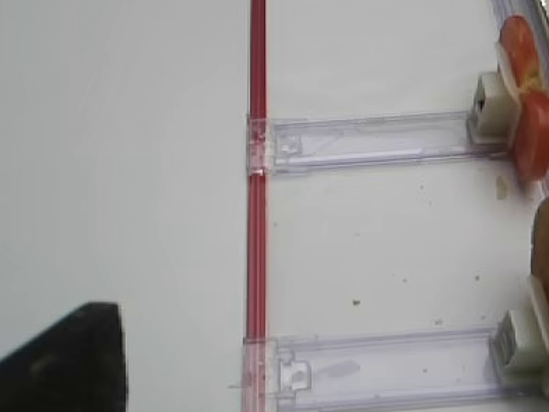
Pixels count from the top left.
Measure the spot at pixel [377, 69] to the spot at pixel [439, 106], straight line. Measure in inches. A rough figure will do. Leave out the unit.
2
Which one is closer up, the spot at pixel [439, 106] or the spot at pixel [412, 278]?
spot at pixel [412, 278]
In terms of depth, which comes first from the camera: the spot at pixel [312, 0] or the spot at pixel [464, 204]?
spot at pixel [464, 204]
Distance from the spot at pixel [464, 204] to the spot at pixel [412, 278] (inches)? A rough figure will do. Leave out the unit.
2
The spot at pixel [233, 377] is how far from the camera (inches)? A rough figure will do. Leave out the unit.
13
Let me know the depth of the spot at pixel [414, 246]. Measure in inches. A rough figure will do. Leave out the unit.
14
